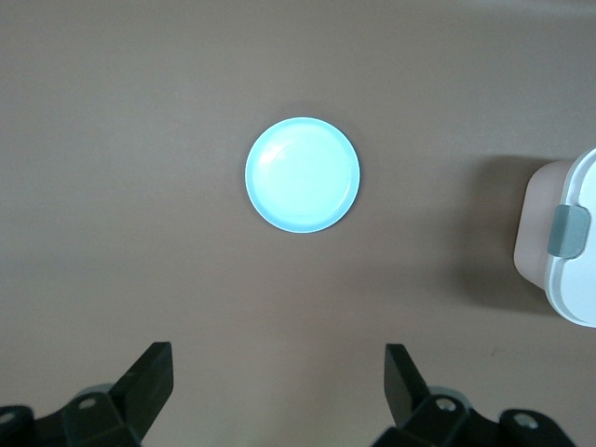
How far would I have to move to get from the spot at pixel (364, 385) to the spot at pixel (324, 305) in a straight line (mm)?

165 mm

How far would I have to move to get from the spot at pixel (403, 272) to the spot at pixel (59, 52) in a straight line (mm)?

684 mm

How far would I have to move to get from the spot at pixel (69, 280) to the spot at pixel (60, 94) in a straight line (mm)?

324 mm

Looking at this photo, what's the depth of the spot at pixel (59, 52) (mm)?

594 mm

